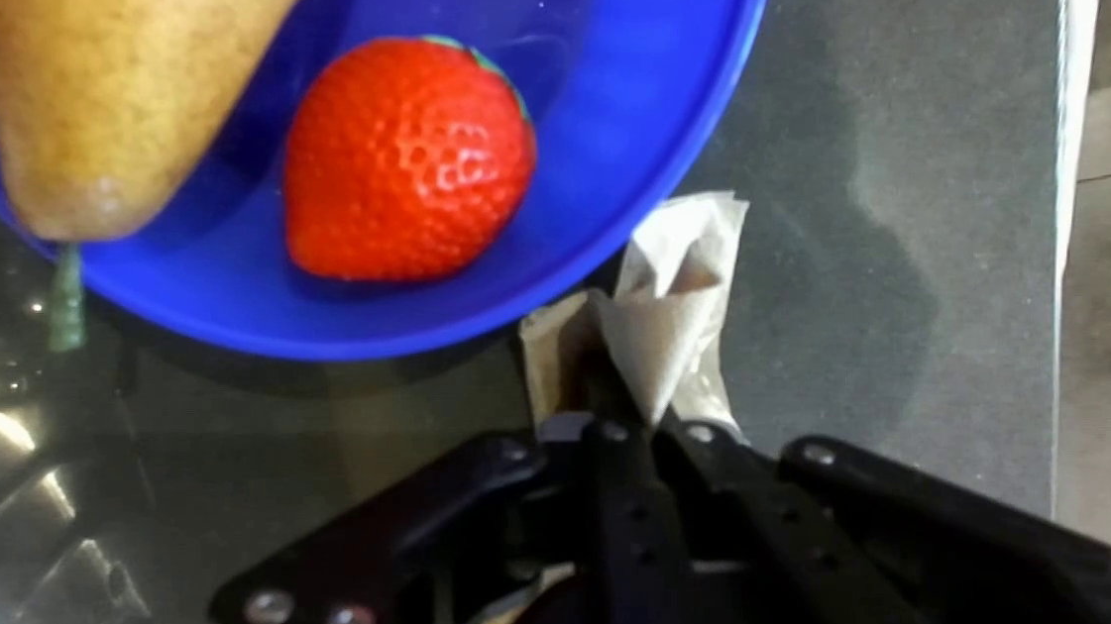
1. How wide is the strawberry, so I know how far to open the claw?
(a) 22 mm
(b) 43 mm
b
2. When you look at this picture and think about how far things are from the camera, which would you say is nearer, the pear or the blue bowl?
(a) the blue bowl
(b) the pear
b
3. Compute the depth of the strawberry in camera coordinates.
(a) 41 mm
(b) 189 mm
(c) 69 mm
(d) 114 mm
d
